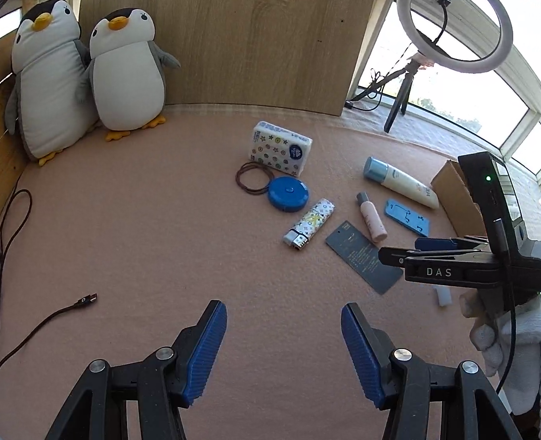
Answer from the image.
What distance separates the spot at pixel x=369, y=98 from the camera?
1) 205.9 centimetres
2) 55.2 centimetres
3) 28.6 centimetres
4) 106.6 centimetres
2
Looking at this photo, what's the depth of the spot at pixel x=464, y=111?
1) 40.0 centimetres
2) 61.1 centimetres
2
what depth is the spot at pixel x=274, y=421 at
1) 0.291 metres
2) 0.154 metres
2
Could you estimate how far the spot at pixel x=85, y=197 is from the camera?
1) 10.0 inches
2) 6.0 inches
1
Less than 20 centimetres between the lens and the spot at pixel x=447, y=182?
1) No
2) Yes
1
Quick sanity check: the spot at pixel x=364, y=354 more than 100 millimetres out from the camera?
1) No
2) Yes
1
